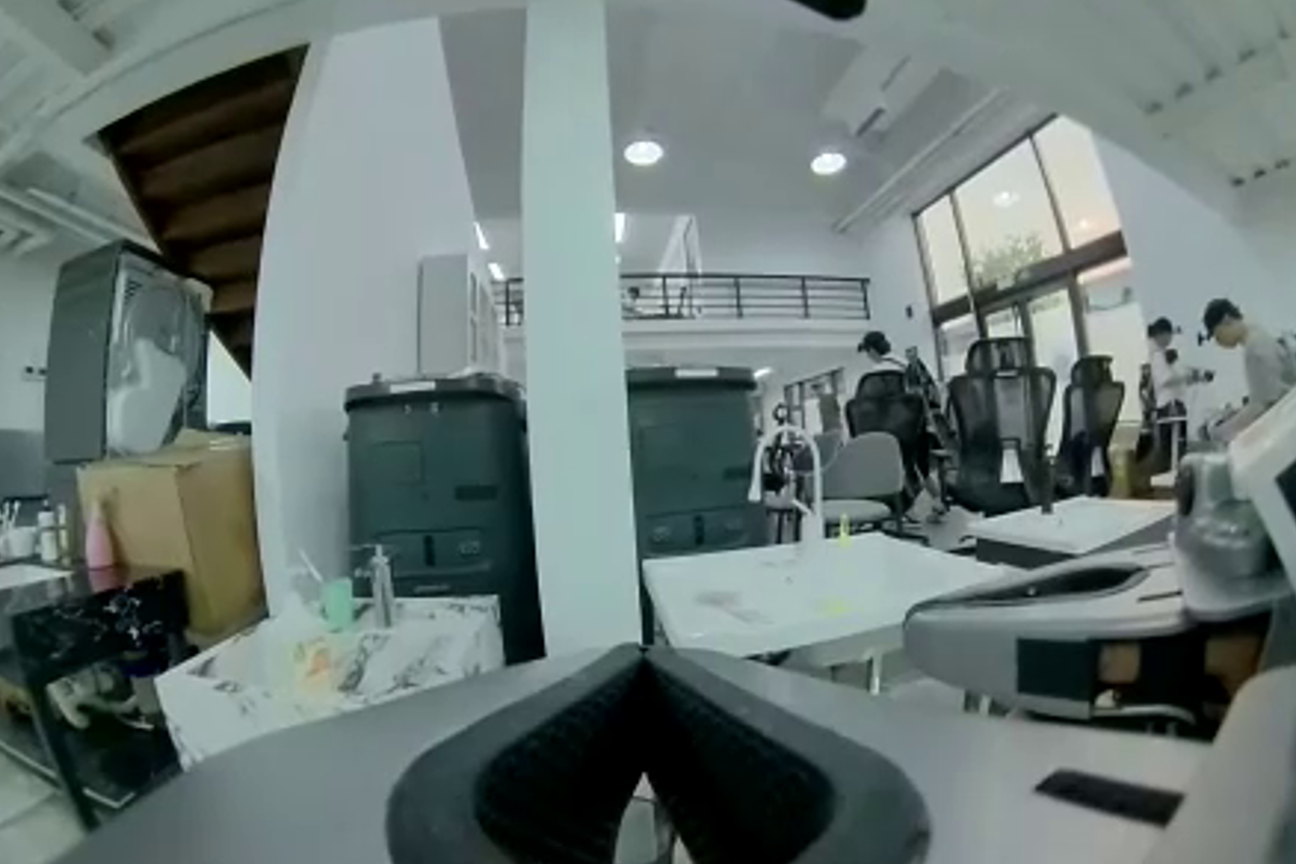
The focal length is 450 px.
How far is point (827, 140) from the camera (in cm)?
495.0
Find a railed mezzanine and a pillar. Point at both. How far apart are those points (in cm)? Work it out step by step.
Railed mezzanine: at (687, 300), depth: about 658.8 cm
Pillar: at (578, 335), depth: about 92.7 cm
Gap in the image plane: about 207.9 cm
Depth gap = 658.8 - 92.7 = 566.1 cm
Distance = sqrt(gap in the image plane^2 + depth gap^2) = sqrt(207.9^2 + 566.1^2) = 603.1 cm
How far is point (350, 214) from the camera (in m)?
1.411
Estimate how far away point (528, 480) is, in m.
1.309
